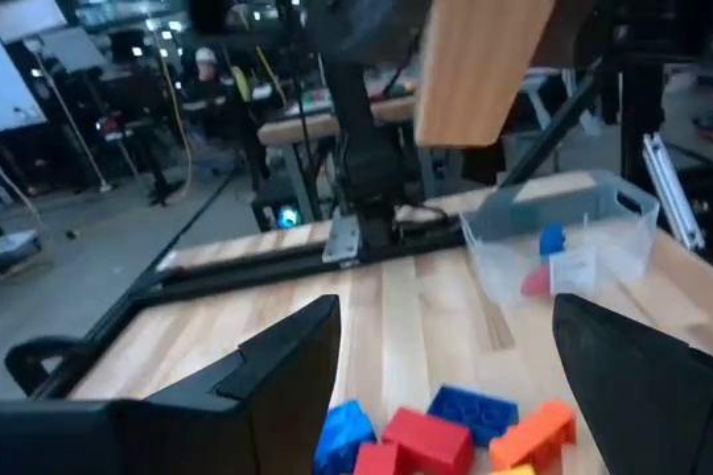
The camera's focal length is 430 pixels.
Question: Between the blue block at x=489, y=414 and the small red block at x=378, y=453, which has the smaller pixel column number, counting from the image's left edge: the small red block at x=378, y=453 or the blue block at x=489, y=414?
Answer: The small red block

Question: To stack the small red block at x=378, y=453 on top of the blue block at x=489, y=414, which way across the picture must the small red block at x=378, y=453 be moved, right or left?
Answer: Right

